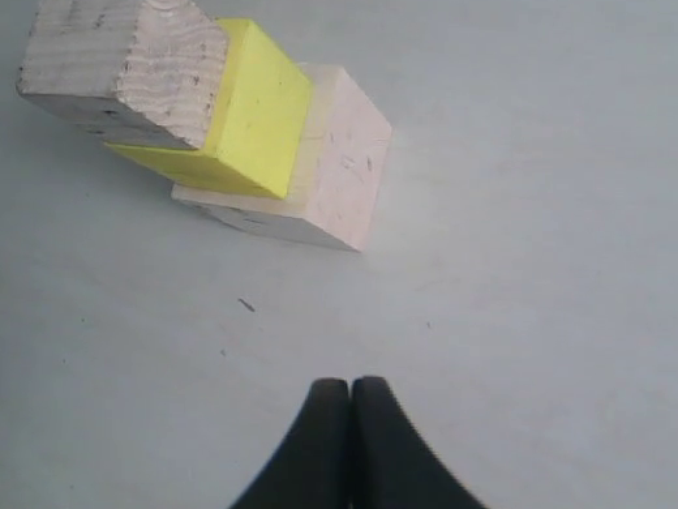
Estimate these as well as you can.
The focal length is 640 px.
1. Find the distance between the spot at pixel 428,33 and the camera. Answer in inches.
about 15.1 in
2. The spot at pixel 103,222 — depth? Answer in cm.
about 45.7 cm
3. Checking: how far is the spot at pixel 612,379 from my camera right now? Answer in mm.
about 305 mm
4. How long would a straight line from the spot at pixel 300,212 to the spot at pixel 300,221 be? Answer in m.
about 0.010 m
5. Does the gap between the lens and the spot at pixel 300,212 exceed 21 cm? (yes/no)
yes
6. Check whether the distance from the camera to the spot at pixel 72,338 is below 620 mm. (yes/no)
yes
